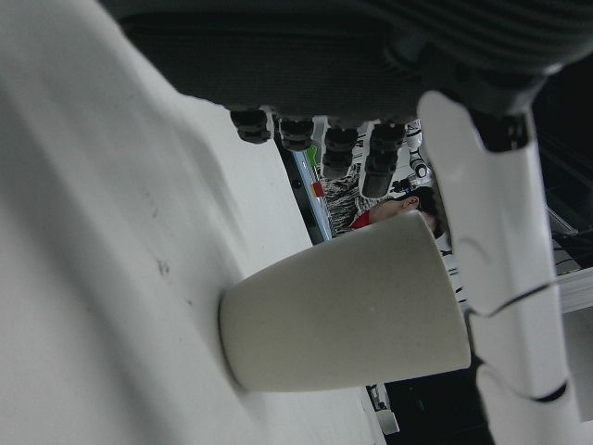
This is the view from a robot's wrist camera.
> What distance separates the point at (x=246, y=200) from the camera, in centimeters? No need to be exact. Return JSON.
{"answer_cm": 34}
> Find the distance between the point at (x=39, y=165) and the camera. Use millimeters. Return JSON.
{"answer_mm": 115}
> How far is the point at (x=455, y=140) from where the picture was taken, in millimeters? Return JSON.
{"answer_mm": 76}
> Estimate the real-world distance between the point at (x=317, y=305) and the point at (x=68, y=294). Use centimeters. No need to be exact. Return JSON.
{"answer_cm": 10}
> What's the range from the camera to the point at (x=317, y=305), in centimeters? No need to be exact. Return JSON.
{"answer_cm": 18}
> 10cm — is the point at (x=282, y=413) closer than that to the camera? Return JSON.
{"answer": false}
